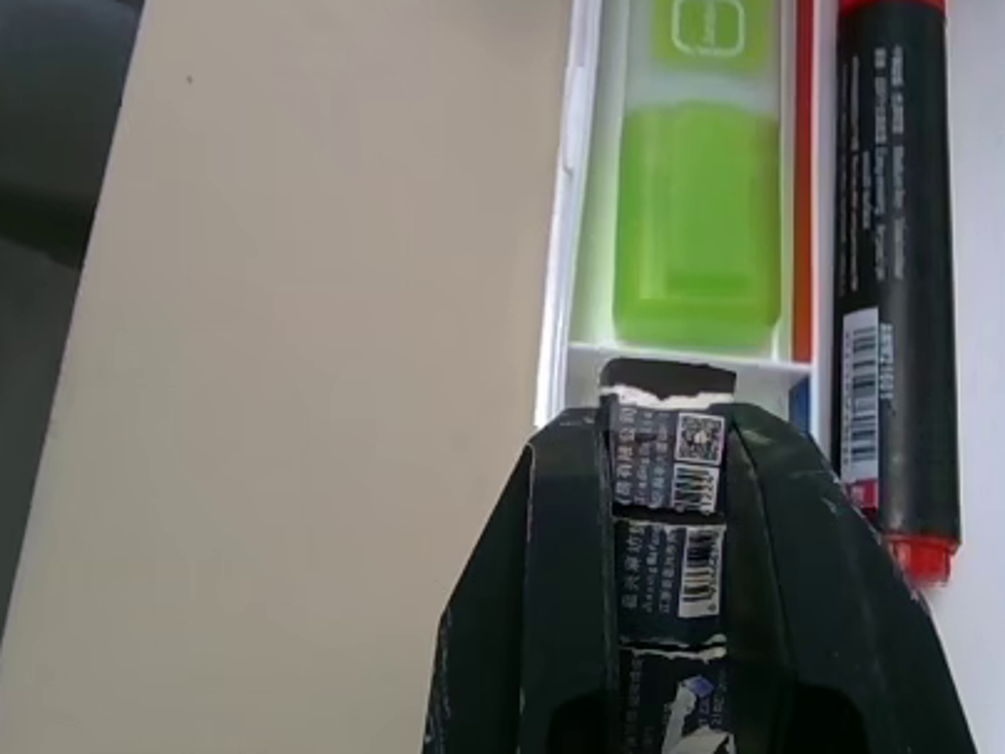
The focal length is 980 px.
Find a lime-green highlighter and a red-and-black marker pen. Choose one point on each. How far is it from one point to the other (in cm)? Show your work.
Lime-green highlighter: pixel (702, 130), depth ≈ 15.2 cm
Red-and-black marker pen: pixel (894, 391), depth ≈ 14.0 cm
Gap across the image ≈ 4.8 cm
Depth gap = 15.2 − 14.0 = 1.2 cm
Straight-line distance = √(gap across the image² + depth gap²) = √(4.8² + 1.2²) = 4.9 cm
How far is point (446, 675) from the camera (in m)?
0.078
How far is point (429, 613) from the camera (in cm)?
14.2
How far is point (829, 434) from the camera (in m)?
0.146
